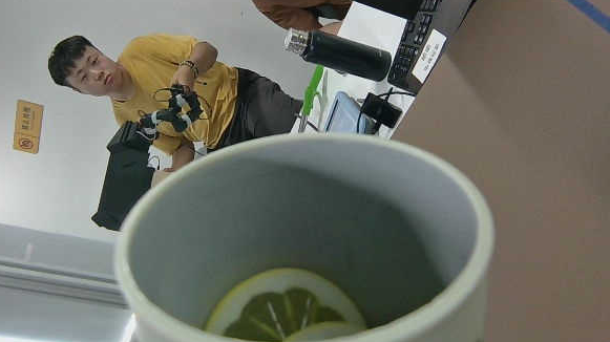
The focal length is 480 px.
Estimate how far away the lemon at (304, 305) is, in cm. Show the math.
Actual size ~ 4.7 cm
Edges: (216, 305), (355, 305)
Size in pixels = 355 - 216 = 139 px
Distance = focal length * actual size / size in pixels = 480 * 4.7 / 139 = 16.2 cm
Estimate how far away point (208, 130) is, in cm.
205.3
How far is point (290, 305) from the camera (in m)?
0.150
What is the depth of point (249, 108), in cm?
193.7
